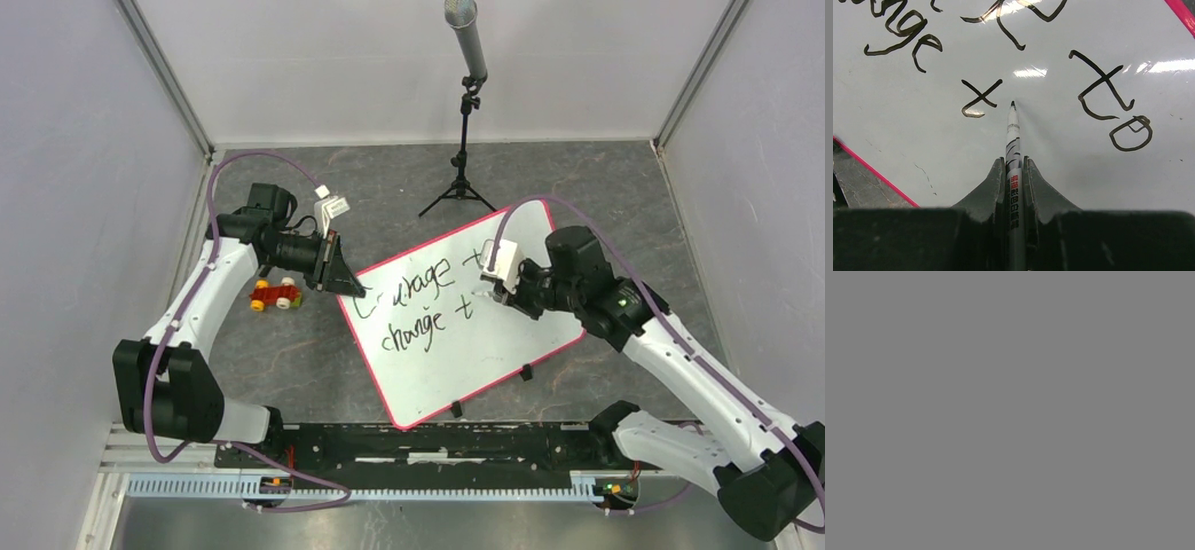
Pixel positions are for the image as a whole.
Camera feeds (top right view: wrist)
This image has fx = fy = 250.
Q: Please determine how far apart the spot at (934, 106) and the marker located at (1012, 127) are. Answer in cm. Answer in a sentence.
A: The spot at (934, 106) and the marker located at (1012, 127) are 9.1 centimetres apart.
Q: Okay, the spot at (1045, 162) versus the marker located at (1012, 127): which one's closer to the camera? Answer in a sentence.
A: Between the spot at (1045, 162) and the marker located at (1012, 127), the one that comes first in depth is the marker located at (1012, 127).
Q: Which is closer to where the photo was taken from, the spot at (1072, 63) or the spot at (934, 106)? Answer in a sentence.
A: Between the spot at (1072, 63) and the spot at (934, 106), the one closer to the camera is the spot at (1072, 63).
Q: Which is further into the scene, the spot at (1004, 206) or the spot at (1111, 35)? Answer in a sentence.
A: As for the spot at (1004, 206) and the spot at (1111, 35), the farther away is the spot at (1111, 35).
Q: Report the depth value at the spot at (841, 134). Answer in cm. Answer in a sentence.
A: Measured from the camera, the spot at (841, 134) is 25.9 centimetres away.
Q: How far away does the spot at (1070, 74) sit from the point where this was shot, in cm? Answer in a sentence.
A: The estimated depth of the spot at (1070, 74) from the camera is 17.6 centimetres.
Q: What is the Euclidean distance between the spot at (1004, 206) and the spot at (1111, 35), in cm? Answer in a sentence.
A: Between the spot at (1004, 206) and the spot at (1111, 35), the distance is 13.7 centimetres.
